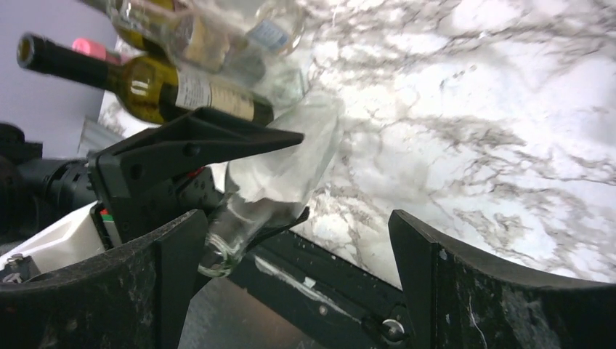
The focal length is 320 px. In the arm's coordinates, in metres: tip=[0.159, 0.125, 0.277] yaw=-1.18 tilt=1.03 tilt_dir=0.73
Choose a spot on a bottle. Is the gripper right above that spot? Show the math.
Bottle: pixel (159, 91)
Where the gripper would land: (413, 204)
Error right in the image ≈ -0.210 m
Error up in the image ≈ 0.120 m
Image right, in the arm's axes = (cos(yaw), sin(yaw)) = (cos(-1.18), sin(-1.18)) = (0.381, -0.925)
Image up, in the arm's axes = (-sin(yaw), cos(yaw)) = (0.925, 0.381)
Move = error right × image right + error up × image up = -0.210 × (0.381, -0.925) + 0.120 × (0.925, 0.381) = (0.031, 0.240) m
Target = tip + move = (0.159, 0.125) + (0.031, 0.240) = (0.190, 0.365) m
Distance to move = √(0.031² + 0.240²) = 0.242 m
Lined up (within 0.02 m)? 0.242 ≥ 0.02, so no
